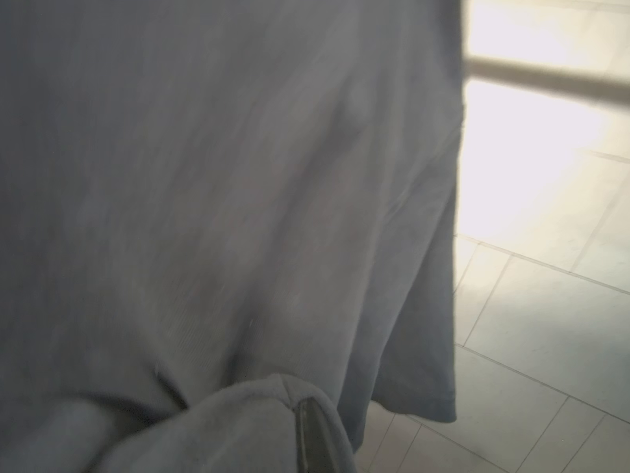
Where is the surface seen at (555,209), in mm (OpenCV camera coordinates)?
(278, -28, 343)

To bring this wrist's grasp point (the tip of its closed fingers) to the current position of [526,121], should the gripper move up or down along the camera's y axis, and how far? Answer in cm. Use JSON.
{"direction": "up", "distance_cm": 17.8}

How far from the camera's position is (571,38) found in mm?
327

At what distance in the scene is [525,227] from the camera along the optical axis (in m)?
0.349

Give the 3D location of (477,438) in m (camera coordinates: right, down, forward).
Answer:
(0.223, 0.261, 0.379)

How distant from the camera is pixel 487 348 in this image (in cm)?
36.9

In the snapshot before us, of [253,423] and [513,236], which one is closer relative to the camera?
[253,423]

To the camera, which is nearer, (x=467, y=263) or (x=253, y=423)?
(x=253, y=423)

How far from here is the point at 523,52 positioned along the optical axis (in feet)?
1.098

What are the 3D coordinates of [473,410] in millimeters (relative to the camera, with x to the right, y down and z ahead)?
(216, 223, 377)

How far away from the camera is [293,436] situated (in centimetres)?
6.6

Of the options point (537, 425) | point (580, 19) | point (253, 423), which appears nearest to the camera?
point (253, 423)

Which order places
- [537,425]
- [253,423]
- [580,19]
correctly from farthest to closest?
1. [537,425]
2. [580,19]
3. [253,423]

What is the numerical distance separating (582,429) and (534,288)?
176 millimetres

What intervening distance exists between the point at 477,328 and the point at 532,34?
0.326 m

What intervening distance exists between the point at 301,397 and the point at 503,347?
15.47 inches

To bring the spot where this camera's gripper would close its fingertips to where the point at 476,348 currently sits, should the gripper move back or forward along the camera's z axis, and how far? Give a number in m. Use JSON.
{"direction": "forward", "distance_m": 0.279}

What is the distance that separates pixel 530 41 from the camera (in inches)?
13.09

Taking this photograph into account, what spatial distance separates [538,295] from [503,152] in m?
0.170

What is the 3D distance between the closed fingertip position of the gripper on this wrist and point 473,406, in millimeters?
397

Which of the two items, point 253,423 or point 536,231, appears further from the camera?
point 536,231

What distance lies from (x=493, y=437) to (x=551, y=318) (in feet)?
0.555

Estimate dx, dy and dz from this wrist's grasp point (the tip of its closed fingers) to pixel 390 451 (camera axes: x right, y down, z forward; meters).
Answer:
(0.122, 0.253, 0.313)

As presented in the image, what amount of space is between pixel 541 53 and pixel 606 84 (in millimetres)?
70

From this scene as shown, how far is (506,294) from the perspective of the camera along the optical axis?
360 millimetres

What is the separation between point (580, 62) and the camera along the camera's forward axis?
327 mm

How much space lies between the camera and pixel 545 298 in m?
0.352
